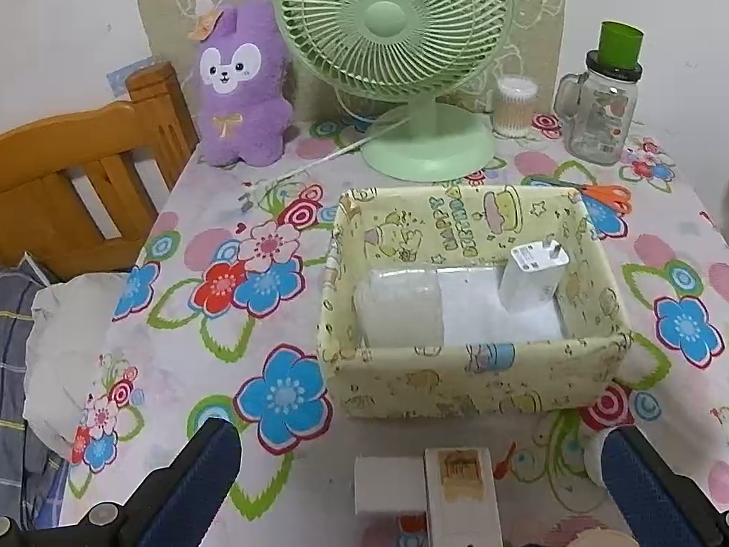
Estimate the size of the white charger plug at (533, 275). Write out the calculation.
True size ≈ 6.5 cm
Opposite edges: (521, 312), (545, 240)
Size in pixels = sqrt((545 - 521)^2 + (312 - 240)^2) = 76 px
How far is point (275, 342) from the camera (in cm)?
37.0
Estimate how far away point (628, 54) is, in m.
0.41
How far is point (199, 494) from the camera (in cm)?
8.4
